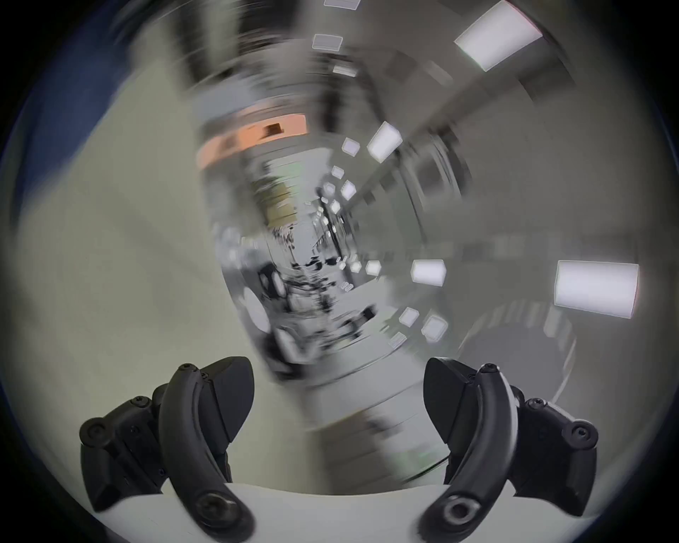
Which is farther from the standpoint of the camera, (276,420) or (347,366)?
(347,366)

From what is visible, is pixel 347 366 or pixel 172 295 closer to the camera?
pixel 172 295

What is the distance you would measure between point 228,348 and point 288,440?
420 mm

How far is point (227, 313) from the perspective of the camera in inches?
30.71

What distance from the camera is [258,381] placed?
2.272 feet

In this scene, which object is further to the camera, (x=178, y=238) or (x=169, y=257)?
(x=178, y=238)

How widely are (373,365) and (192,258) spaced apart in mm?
3056

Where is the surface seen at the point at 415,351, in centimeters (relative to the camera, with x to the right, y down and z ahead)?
(117.9, 124.5, 282.7)

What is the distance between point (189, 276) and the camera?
1.923 ft

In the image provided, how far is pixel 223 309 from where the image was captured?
757mm

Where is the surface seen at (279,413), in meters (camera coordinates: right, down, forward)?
(-0.245, 0.580, 0.662)

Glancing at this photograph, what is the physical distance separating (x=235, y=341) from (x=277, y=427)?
37.8 centimetres

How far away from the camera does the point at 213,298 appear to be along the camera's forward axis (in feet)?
2.317

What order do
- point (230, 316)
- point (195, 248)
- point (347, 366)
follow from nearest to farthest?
point (195, 248), point (230, 316), point (347, 366)

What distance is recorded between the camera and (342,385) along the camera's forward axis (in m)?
2.863

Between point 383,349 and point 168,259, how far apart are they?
3.455m

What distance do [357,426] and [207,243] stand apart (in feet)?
4.025

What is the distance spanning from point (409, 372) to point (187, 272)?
108.67 inches

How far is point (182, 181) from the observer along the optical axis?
724 mm

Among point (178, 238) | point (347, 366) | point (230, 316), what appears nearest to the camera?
point (178, 238)

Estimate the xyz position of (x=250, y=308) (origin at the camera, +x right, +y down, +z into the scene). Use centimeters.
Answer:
(-55.7, 22.8, 116.3)

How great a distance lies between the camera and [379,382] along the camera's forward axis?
253.2cm

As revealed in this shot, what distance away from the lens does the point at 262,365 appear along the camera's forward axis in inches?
33.17
